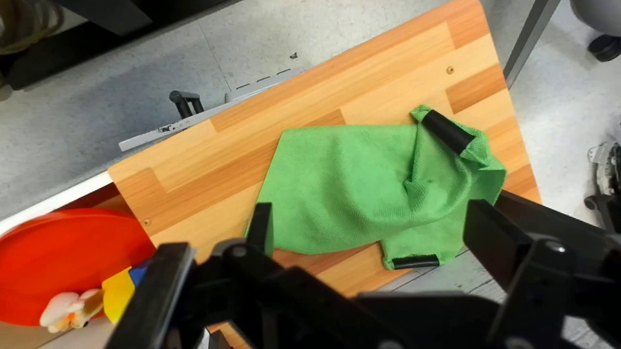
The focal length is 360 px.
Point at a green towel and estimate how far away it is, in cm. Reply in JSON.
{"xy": [367, 184], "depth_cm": 34.6}
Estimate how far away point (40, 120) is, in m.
0.831
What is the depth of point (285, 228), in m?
0.354
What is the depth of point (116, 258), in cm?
41.6
